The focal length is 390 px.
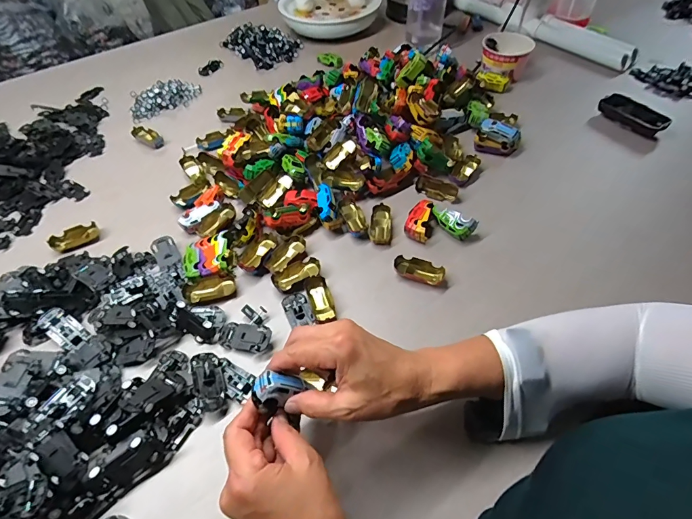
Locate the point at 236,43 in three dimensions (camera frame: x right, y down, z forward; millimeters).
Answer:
(-263, -518, 927)

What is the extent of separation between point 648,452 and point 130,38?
7.958ft

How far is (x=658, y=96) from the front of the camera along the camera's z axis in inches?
25.93

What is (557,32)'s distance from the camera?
757 millimetres

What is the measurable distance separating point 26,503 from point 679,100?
1.006m

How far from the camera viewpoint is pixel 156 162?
2.246ft

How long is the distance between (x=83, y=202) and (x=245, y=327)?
0.395 m

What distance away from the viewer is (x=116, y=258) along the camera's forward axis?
52.6 cm

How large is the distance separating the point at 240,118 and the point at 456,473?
676 mm

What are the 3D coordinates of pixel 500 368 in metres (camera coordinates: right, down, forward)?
(0.133, 0.094, 0.334)

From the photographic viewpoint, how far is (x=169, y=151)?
69.6 cm

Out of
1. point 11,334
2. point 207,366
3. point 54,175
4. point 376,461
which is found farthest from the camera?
point 54,175

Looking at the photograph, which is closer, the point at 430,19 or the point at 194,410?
the point at 194,410

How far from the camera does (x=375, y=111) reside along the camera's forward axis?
0.646 metres

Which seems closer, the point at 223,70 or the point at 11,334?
the point at 11,334

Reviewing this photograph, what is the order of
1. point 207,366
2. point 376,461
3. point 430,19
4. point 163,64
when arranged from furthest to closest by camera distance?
point 163,64
point 430,19
point 207,366
point 376,461

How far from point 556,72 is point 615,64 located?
101mm

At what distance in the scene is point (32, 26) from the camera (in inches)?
67.66

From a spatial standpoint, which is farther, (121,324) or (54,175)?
(54,175)

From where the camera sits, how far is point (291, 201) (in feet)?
1.853

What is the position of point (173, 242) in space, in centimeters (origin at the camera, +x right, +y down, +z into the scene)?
(-24.4, -2.3, 54.9)

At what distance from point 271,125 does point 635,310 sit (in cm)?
58.0

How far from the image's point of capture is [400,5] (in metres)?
0.919
